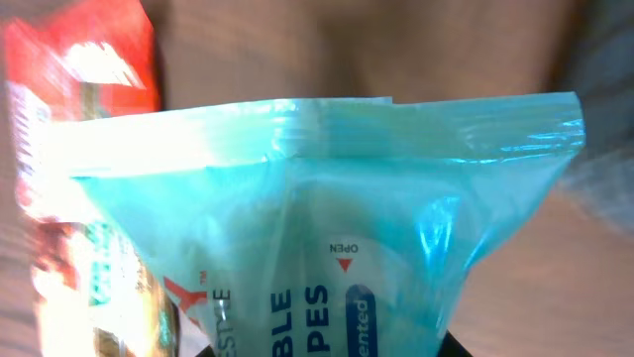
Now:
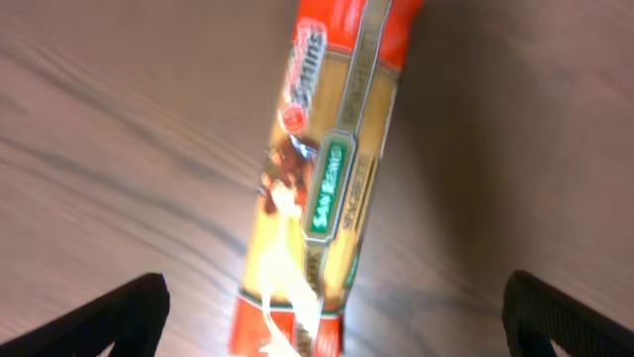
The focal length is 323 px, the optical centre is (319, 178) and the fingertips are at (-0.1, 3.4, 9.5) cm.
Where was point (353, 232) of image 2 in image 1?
[147, 294]
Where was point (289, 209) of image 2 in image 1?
[58, 294]
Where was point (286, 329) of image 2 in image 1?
out of view
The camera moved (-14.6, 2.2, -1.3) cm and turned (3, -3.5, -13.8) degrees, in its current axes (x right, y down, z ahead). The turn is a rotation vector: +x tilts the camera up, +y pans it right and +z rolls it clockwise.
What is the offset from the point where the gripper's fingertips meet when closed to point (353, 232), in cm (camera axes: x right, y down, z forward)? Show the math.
In image 1: (147, 294)
Lens distortion: small
With the camera's turn undone = (147, 294) rotated by (-3, 3.5, 13.8) degrees = (145, 267)
Shift in x = 145 - 353 = -208 px
Pixels from centre = 145 - 319 = -174 px
Depth = (focal length × move right - pixels from centre × move ahead) / shift = (323 × (-14.6) - (-174) × (-1.3)) / (-208) = (-4715.8 - 226.2) / (-208) = -4942 / (-208) = 23.8 cm
Right of the camera = (x - centre x) × depth / focal length = (353 - 319) × 23.8 / 323 = 2.5 cm
Down from the camera = (y - centre y) × depth / focal length = (232 - 178) × 23.8 / 323 = 4.0 cm
From the fingertips = (right, down, depth) - fingertips = (2.5, 4.0, 23.8) - (-0.1, 3.4, 9.5) = (2.6, 0.6, 14.3) cm
Between the fingers? no
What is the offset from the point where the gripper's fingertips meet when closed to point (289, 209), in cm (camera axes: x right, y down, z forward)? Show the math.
In image 1: (58, 294)
Lens distortion: small
With the camera's turn undone = (58, 294) rotated by (-3, 3.5, 13.8) degrees = (65, 245)
Shift in x = 65 - 289 = -224 px
Pixels from centre = 65 - 319 = -254 px
Depth = (focal length × move right - pixels from centre × move ahead) / shift = (323 × (-14.6) - (-254) × (-1.3)) / (-224) = (-4715.8 - 330.2) / (-224) = -5046 / (-224) = 22.5 cm
Right of the camera = (x - centre x) × depth / focal length = (289 - 319) × 22.5 / 323 = -2.1 cm
Down from the camera = (y - centre y) × depth / focal length = (209 - 178) × 22.5 / 323 = 2.2 cm
From the fingertips = (right, down, depth) - fingertips = (-2.1, 2.2, 22.5) - (-0.1, 3.4, 9.5) = (-2.0, -1.2, 13.0) cm
Between the fingers? no
